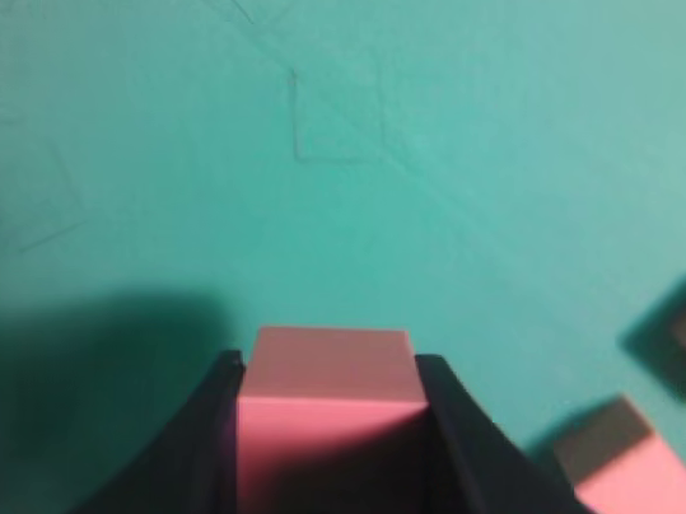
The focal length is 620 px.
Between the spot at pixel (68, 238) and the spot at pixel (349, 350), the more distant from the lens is the spot at pixel (68, 238).
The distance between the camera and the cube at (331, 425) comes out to 10 cm.
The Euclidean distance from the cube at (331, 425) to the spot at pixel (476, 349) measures 13 cm.
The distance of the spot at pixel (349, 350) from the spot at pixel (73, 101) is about 15 cm.
